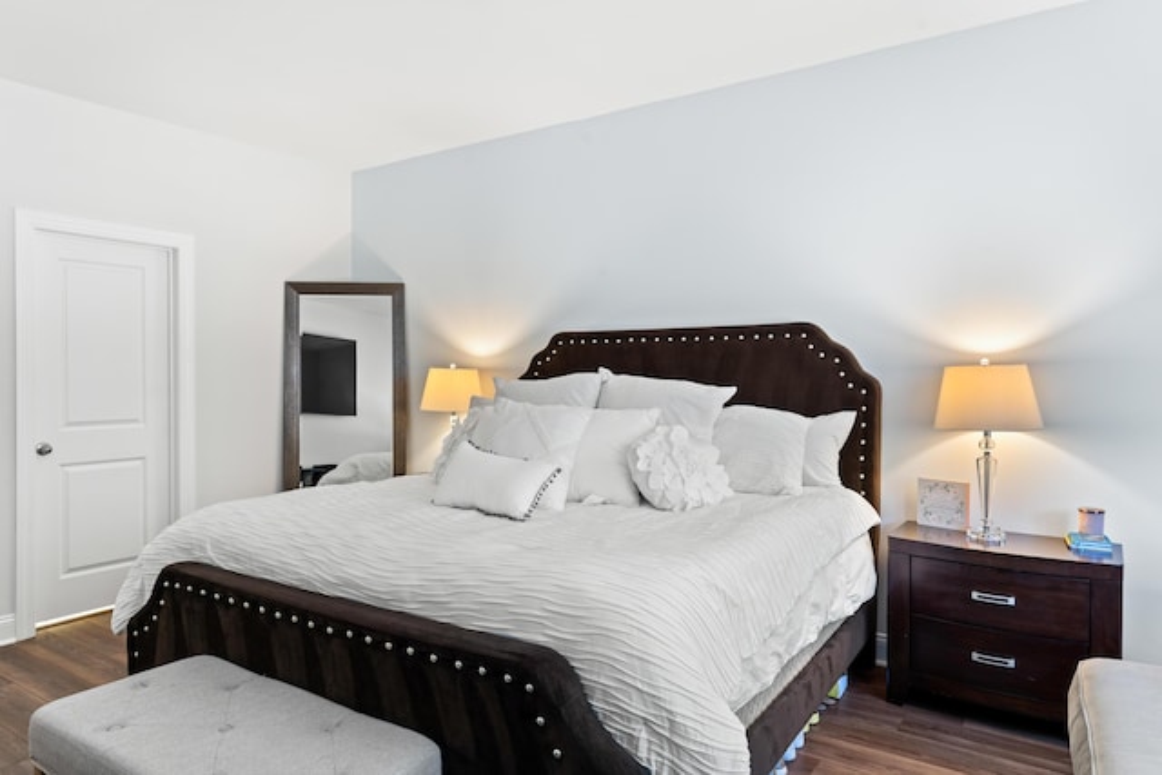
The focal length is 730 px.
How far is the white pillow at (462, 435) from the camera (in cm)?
314.3
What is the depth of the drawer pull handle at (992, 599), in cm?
253.7
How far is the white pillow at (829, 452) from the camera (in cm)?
300.0
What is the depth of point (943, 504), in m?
2.875
